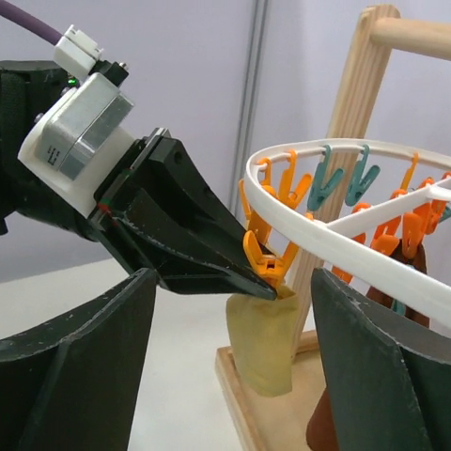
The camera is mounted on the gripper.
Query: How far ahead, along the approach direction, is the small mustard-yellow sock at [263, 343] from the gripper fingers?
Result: 3.7cm
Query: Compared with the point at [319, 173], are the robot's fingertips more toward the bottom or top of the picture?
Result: Bottom
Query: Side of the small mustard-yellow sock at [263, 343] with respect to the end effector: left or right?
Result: Right
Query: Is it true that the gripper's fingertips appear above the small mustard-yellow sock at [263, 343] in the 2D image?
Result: Yes
